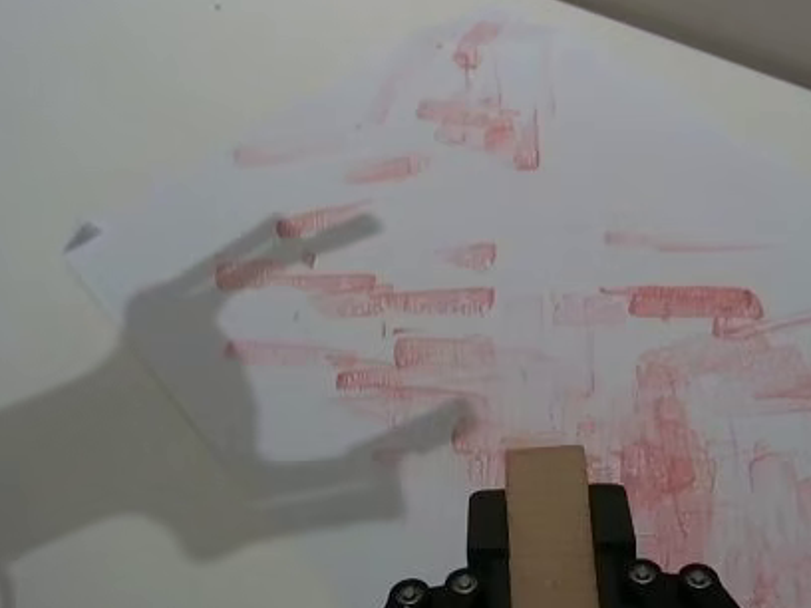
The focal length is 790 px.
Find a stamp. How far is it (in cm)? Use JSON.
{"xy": [551, 547], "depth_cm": 15.1}
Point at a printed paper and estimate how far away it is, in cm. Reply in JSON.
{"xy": [551, 263], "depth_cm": 26.4}
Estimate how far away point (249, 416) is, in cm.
23.4
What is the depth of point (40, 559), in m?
0.209
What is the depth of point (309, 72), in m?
0.330
